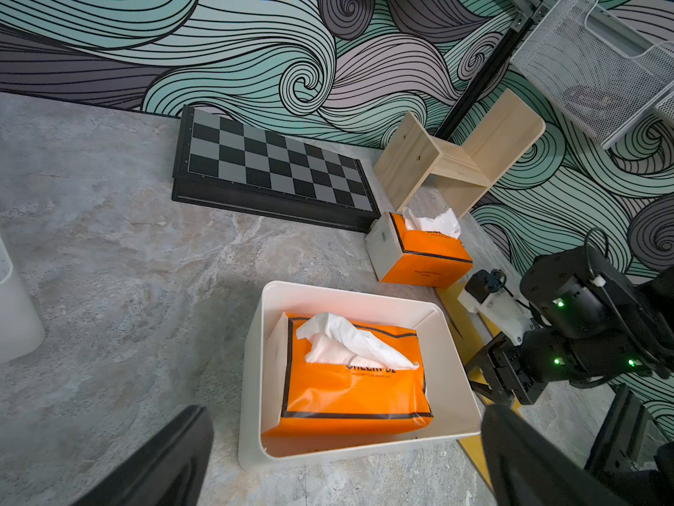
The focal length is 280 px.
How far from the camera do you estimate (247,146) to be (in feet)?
1.464

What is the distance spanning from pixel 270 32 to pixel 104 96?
0.271m

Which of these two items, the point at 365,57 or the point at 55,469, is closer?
the point at 55,469

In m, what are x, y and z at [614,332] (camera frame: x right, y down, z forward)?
(0.258, 0.069, 0.253)

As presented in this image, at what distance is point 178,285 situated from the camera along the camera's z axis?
31.5cm

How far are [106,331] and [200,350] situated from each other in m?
0.080

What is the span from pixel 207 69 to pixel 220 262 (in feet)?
1.066

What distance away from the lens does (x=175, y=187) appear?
37.5 centimetres

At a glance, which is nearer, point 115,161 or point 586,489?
point 586,489

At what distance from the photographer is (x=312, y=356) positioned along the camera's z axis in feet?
0.808

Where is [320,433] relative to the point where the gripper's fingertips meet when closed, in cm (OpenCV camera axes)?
(-1.7, 9.3, 14.8)

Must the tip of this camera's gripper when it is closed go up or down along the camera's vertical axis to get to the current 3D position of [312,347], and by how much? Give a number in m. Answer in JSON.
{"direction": "down", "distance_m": 0.026}

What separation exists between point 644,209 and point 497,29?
49.2cm

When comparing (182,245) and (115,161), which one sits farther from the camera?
(115,161)

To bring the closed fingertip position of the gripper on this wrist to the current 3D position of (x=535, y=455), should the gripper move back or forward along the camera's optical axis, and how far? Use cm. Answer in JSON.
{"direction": "back", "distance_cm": 2.7}

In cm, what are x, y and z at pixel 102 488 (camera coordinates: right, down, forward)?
(-5.2, 4.9, 6.4)

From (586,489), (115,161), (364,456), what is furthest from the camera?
(115,161)

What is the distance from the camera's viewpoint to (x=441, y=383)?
1.031ft

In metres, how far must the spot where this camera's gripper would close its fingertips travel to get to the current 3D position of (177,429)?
0.050

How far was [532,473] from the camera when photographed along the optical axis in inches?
2.67

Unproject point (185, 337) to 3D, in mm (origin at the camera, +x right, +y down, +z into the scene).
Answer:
(-150, 80, 287)

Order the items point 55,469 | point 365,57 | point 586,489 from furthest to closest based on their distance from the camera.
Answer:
point 365,57
point 55,469
point 586,489

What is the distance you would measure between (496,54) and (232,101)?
0.659 metres

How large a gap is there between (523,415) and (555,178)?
1.709ft

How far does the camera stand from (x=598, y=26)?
0.520 meters

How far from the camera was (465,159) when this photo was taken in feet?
2.158

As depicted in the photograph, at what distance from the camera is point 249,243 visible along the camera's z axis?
0.389 m
